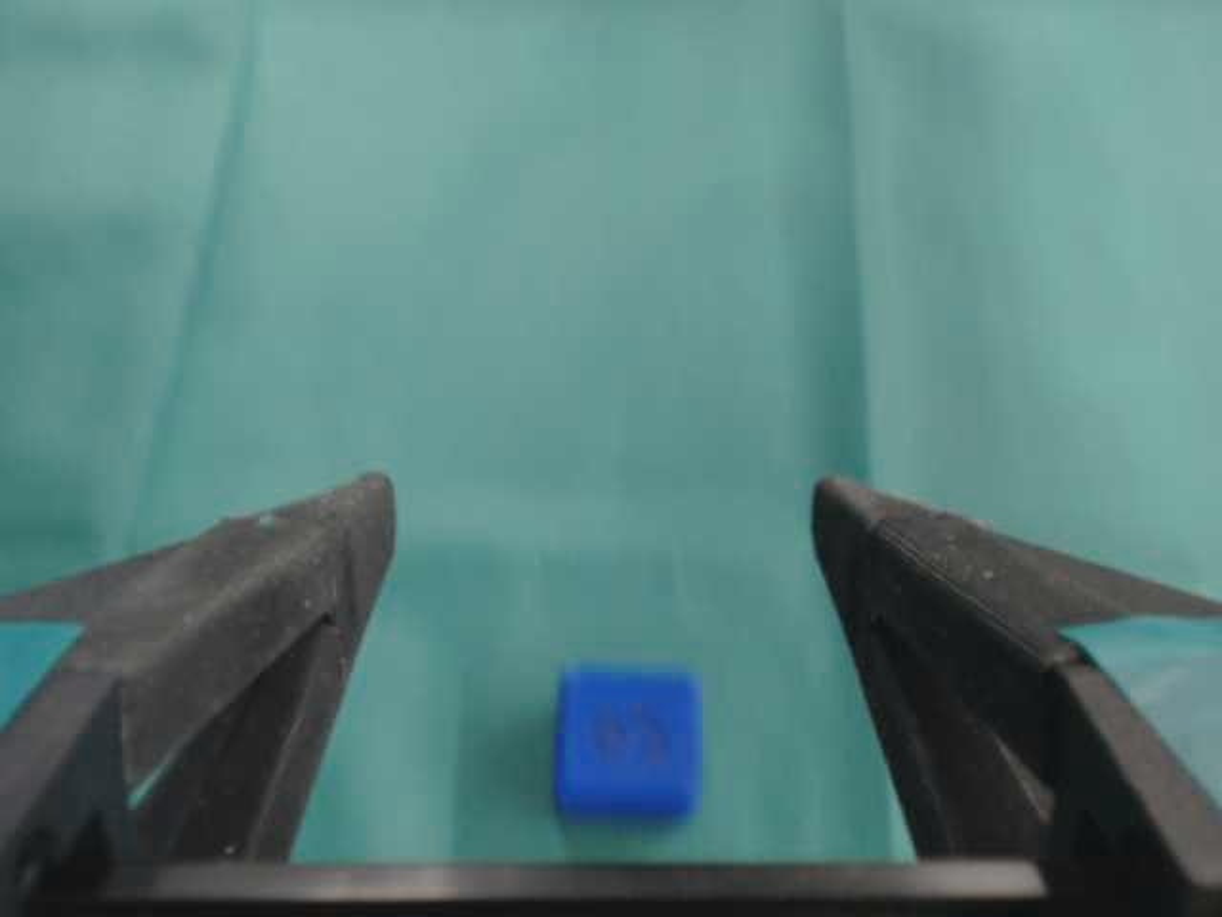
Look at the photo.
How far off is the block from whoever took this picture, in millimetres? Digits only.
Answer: 321
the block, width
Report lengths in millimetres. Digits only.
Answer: 38
